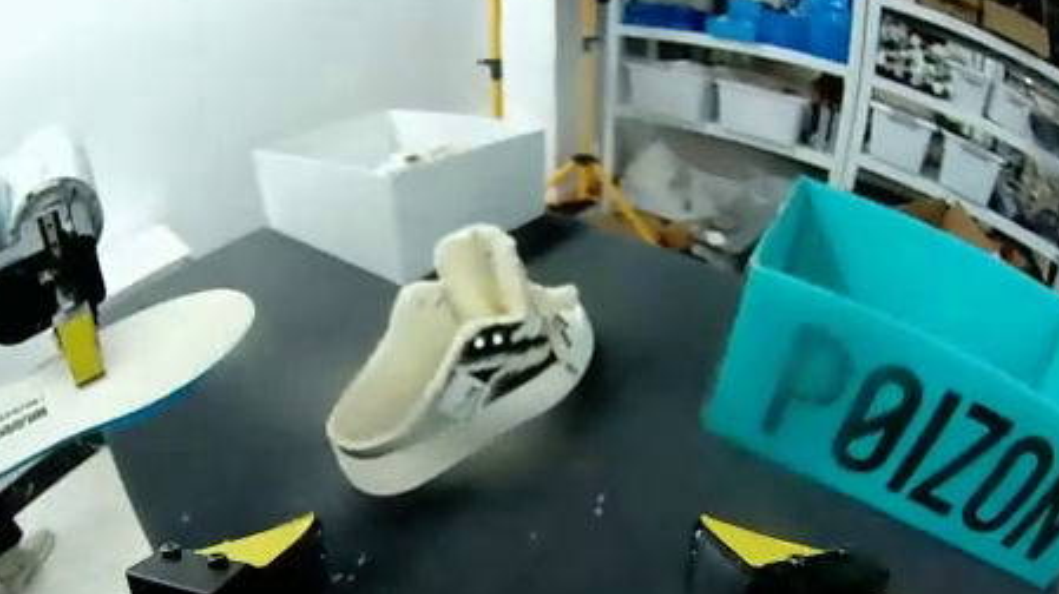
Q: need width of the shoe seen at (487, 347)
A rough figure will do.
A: 5 inches
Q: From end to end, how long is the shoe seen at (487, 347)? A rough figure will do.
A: 8 inches
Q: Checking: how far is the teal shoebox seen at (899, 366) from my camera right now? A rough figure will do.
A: 10 inches
